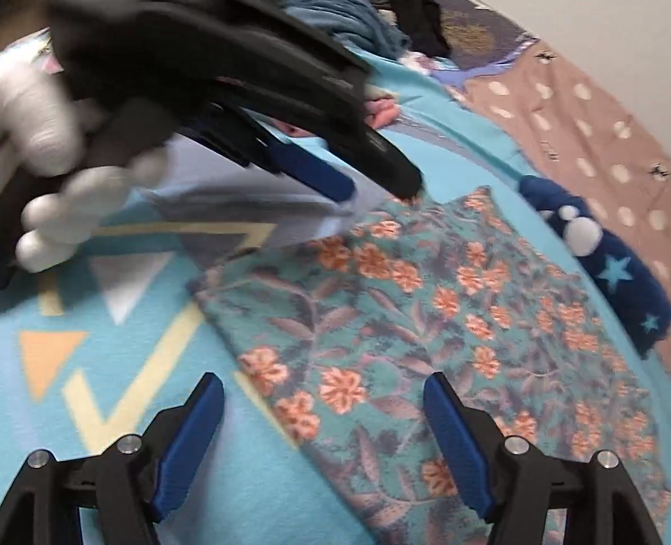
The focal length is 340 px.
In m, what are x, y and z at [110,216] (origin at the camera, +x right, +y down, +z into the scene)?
(-0.125, -0.033, 0.159)

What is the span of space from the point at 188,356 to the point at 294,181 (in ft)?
0.495

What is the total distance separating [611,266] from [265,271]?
0.488 metres

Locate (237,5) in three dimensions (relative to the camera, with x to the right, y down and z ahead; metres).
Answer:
(-0.028, -0.080, 0.076)

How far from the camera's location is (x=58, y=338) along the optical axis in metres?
0.103

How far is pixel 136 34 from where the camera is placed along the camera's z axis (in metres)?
0.067

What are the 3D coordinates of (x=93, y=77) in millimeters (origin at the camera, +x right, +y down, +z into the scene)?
(-77, -64, 76)

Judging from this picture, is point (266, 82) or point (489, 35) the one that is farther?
point (489, 35)

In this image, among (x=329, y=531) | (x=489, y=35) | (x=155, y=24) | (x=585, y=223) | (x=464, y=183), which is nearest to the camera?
(x=155, y=24)

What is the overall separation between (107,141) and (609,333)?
1.477ft

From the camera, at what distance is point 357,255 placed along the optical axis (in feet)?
0.564

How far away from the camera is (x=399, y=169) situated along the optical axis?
0.443 ft

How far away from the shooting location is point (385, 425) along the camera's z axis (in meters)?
0.125

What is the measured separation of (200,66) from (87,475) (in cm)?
11.6

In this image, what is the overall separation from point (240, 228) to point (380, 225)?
79 millimetres

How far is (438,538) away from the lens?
9.7cm

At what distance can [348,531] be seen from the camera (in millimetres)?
96

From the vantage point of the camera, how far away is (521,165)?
2.153 feet

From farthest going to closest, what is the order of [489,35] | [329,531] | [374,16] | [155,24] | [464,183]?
[489,35] → [374,16] → [464,183] → [329,531] → [155,24]

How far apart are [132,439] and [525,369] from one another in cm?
20.1

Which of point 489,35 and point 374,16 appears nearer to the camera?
point 374,16

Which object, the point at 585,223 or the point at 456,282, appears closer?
the point at 456,282

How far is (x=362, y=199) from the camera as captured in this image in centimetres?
23.7
